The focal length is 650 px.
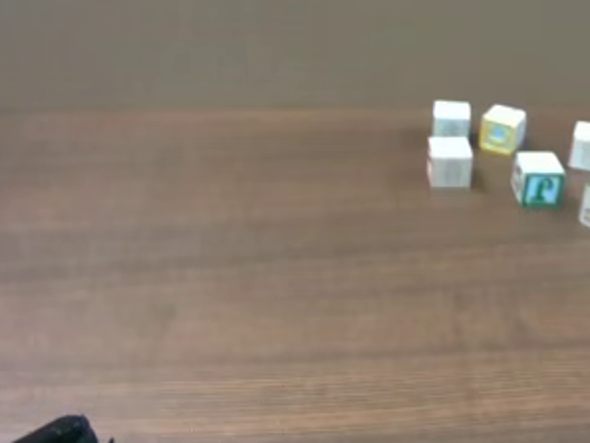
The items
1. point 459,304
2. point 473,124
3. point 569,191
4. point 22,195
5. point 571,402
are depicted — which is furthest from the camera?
point 473,124

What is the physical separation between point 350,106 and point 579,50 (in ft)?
0.739

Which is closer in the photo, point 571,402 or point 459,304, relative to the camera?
point 571,402

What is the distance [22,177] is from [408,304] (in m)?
0.322

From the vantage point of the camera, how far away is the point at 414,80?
60.5 cm

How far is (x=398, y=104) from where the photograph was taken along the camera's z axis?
61.7 cm

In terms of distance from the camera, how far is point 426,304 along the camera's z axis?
0.371 metres

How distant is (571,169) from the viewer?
49.4cm

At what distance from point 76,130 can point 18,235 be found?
0.164 meters

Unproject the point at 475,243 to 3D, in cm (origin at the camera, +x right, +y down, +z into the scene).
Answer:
(12.1, 1.5, 41.9)

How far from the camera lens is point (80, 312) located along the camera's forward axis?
39.0cm

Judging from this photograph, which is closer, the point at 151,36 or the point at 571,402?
the point at 571,402

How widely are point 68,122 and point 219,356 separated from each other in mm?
350

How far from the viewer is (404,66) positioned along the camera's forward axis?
59.8 cm

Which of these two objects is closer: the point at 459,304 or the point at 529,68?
the point at 459,304

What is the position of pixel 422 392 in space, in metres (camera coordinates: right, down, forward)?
(0.064, 0.085, 0.316)

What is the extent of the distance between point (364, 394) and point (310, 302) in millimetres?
77

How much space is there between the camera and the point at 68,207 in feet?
1.607

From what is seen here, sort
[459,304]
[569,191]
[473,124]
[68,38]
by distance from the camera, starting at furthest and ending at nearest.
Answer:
[68,38], [473,124], [569,191], [459,304]

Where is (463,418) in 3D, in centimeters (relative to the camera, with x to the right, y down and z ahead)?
(8.1, 9.5, 30.0)

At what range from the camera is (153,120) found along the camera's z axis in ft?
2.002

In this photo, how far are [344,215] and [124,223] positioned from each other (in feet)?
0.491

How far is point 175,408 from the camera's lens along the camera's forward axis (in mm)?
324
